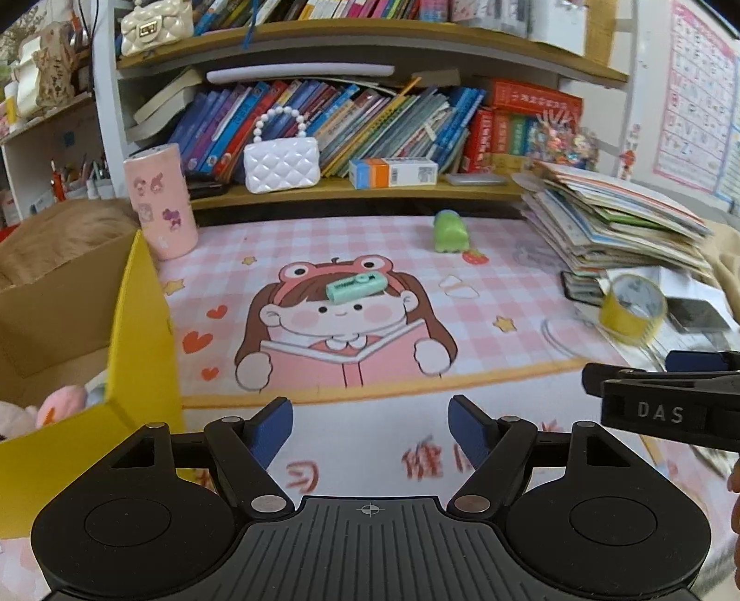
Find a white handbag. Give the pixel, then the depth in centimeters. (281, 164), 51.6 cm
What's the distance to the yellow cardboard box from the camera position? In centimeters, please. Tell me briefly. Somewhere near 18.2 cm.
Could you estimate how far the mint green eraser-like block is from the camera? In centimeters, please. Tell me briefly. About 37.1 cm from the camera.
